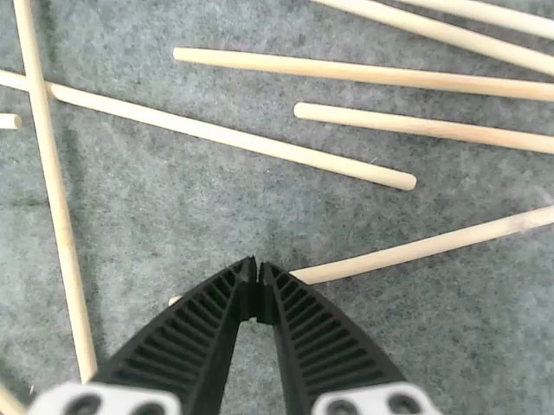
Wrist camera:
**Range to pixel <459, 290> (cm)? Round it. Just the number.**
13

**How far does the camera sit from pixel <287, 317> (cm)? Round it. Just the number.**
10

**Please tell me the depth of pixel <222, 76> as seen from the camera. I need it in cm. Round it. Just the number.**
15

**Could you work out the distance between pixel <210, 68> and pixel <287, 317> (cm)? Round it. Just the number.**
10

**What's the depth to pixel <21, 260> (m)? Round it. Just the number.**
0.15

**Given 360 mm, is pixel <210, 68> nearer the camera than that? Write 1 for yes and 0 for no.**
1

